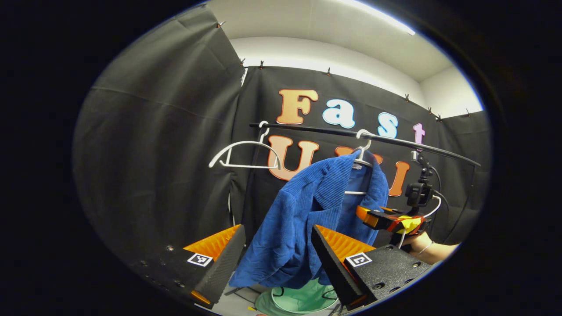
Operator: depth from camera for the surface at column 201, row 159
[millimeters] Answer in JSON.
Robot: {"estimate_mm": 678}
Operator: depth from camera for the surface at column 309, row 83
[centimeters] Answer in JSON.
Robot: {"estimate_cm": 91.6}
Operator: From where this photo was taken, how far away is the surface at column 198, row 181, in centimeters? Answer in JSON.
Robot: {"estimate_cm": 66.6}
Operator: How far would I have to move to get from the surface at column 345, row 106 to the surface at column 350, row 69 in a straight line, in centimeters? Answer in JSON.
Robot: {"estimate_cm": 63.4}
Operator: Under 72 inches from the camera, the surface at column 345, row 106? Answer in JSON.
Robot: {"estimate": true}
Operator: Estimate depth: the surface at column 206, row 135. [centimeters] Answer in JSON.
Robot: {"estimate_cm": 69.2}
